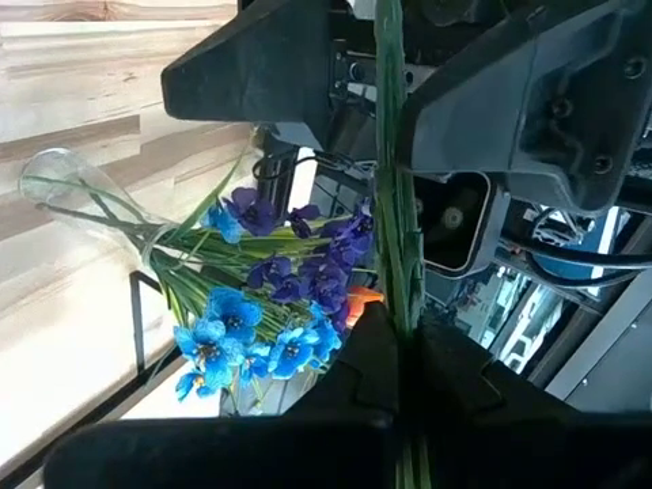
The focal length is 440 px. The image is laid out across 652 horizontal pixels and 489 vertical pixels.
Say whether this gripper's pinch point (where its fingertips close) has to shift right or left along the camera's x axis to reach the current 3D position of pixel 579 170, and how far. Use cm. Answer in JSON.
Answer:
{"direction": "right", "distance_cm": 4.7}

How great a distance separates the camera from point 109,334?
22.80 inches

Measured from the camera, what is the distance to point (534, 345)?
3963 millimetres

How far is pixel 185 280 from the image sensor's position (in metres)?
0.300

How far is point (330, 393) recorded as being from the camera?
0.208ft

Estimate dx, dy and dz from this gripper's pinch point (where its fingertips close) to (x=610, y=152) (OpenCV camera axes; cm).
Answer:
(5.3, -4.3, 0.0)

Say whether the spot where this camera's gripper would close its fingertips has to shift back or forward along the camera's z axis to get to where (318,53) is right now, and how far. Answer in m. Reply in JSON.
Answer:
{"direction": "forward", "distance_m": 0.043}

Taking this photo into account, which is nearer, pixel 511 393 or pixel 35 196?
pixel 511 393

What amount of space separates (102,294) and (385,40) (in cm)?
52.9

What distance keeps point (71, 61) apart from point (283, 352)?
30.4cm

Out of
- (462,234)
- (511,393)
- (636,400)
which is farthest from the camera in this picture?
(636,400)

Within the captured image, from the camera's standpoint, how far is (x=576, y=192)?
11.5cm

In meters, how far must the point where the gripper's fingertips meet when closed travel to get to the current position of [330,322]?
0.184

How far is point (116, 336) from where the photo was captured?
0.591 m

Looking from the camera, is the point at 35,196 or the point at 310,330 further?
the point at 35,196

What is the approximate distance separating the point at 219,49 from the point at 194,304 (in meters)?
0.196

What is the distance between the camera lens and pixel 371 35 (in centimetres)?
16.1

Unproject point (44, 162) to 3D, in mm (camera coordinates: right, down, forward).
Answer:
(-240, -70, 398)

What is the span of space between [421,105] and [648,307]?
4.052 m

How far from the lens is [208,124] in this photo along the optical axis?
550 millimetres

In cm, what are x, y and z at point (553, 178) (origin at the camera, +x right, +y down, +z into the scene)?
(6.3, -1.8, 11.5)

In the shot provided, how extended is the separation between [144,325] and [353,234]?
1.515 feet

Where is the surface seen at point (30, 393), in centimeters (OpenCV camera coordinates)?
(-32.3, 16.4, 51.1)

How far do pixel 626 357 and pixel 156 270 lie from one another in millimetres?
4127

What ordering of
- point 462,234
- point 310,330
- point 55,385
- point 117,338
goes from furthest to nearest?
point 117,338 > point 55,385 > point 310,330 > point 462,234

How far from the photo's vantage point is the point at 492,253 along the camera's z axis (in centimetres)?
18.6

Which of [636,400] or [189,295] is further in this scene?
[636,400]
